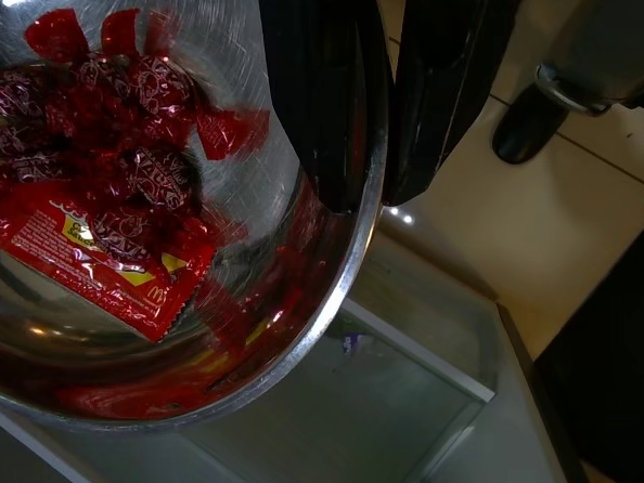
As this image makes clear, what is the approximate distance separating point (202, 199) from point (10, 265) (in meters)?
0.08

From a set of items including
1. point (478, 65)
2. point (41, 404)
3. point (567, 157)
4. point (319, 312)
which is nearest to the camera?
point (478, 65)

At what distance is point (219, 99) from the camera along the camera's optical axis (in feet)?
0.47

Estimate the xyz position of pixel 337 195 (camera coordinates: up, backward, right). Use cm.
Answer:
(0.9, -8.7, 0.3)

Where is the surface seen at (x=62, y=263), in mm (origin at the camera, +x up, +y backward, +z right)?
(-8, -153, -90)

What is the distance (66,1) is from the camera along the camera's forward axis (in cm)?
14.7

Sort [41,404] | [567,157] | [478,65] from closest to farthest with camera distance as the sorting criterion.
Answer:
[478,65] → [41,404] → [567,157]

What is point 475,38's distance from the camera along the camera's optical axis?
2.53 inches

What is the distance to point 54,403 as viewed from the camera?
13.8cm

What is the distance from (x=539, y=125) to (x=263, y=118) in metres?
0.59

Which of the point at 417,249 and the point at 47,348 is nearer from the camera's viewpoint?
the point at 47,348

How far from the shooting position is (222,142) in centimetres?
14.7

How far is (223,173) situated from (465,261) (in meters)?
0.61

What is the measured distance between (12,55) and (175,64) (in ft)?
0.20

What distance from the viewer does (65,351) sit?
16.4 cm

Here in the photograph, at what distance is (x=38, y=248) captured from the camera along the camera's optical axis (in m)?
0.15

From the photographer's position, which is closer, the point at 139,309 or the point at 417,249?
the point at 139,309

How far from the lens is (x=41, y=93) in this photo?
0.15 m

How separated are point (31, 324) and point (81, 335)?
0.062ft

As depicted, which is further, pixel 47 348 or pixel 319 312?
pixel 47 348

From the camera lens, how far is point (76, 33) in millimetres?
150

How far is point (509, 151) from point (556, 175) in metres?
0.09

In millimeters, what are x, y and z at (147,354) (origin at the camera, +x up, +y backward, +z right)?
(-41, -161, -63)
